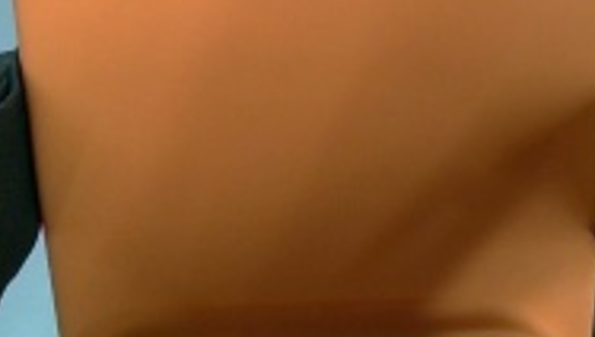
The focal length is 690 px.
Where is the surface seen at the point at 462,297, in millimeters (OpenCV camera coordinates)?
(21, 16, 91)

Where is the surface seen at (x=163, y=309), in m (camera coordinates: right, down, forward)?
(-0.017, 0.018, 0.089)

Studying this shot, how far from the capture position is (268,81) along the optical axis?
7.9 centimetres

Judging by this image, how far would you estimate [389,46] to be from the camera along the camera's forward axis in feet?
0.256

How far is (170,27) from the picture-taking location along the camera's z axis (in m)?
0.076

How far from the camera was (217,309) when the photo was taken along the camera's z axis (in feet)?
0.292

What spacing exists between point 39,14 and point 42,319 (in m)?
0.141

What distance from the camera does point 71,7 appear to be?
0.075 meters

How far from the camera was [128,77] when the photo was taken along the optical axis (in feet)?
0.256

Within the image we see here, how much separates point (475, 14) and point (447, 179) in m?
0.020

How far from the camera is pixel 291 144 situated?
8.2 centimetres

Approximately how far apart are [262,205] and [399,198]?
0.055 feet

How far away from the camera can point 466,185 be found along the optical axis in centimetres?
8.5

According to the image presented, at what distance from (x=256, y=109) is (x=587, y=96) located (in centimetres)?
3.9

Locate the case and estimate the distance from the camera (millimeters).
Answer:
(313,30), 77 millimeters
